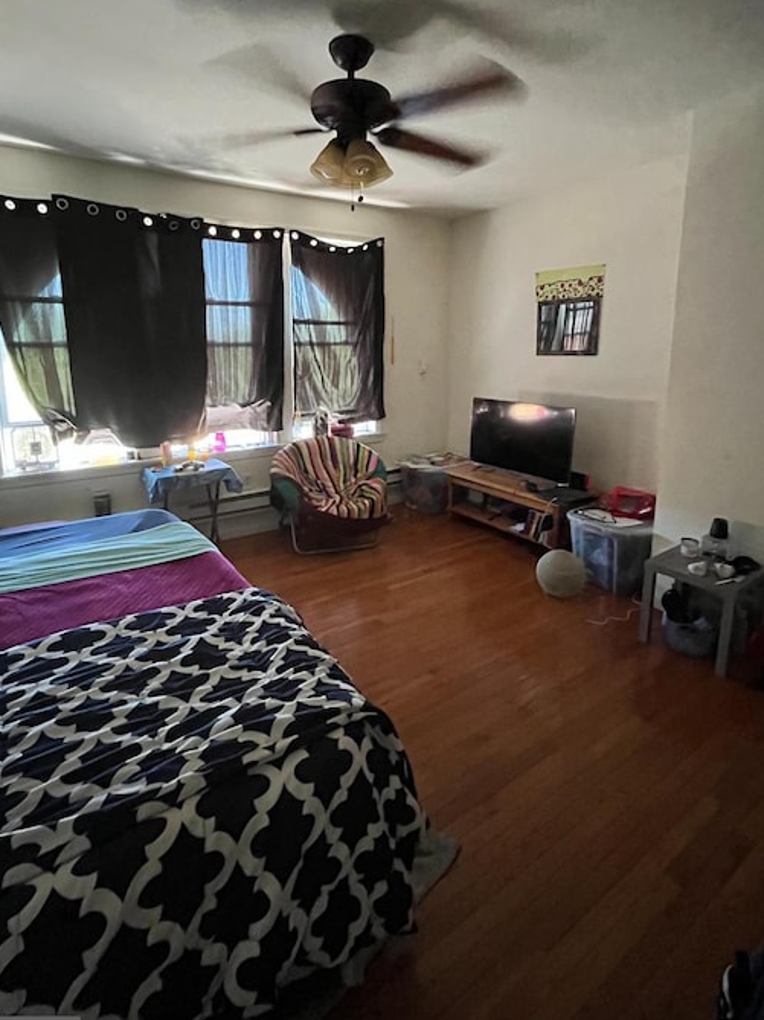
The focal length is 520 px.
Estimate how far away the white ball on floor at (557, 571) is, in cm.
302.5
